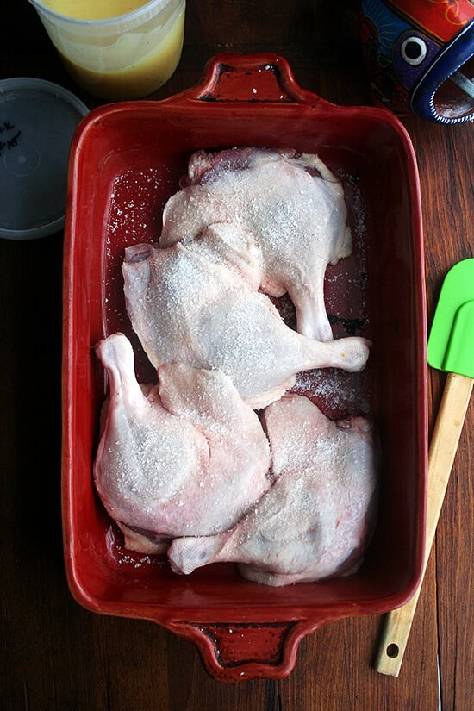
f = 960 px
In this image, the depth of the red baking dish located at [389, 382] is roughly 643 millimeters.
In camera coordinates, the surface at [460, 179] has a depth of 675 millimeters.
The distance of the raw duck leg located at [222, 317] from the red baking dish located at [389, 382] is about 122 millimeters.
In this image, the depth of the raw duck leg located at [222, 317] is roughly 616 millimeters.
